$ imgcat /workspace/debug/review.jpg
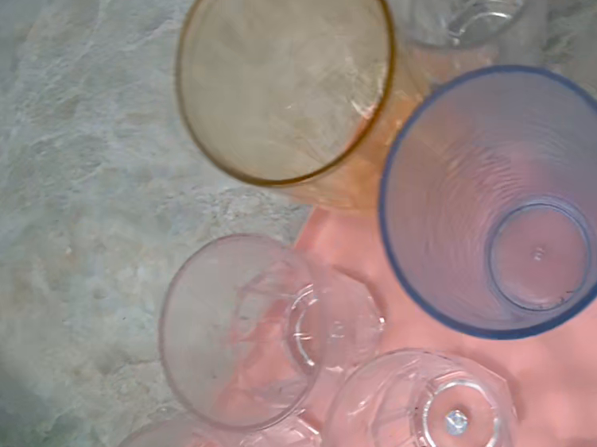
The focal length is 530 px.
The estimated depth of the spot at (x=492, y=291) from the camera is 16.4 centimetres.
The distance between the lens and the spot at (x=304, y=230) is 35.4 centimetres.
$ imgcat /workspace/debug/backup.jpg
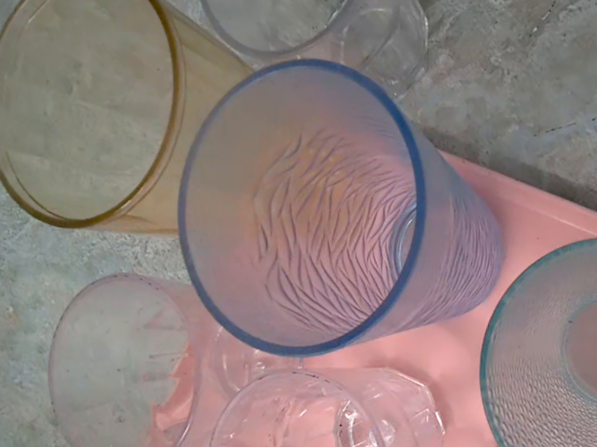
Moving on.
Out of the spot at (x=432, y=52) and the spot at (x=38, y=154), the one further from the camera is the spot at (x=432, y=52).
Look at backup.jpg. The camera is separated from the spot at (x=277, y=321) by 18.1 centimetres.
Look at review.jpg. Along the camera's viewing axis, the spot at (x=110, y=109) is 44.7 centimetres out.
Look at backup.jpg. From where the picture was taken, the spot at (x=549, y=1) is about 27.6 centimetres away.
